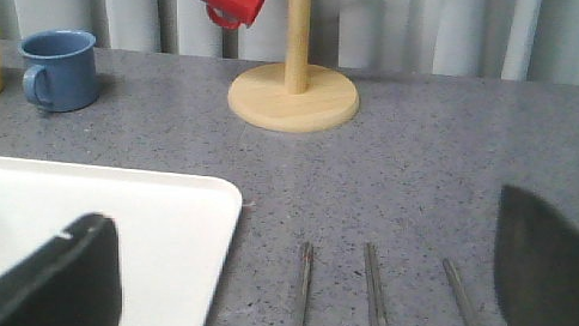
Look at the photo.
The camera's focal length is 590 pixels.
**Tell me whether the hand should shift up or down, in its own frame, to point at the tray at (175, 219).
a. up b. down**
b. down

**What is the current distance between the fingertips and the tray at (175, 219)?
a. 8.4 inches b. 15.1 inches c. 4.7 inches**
b. 15.1 inches

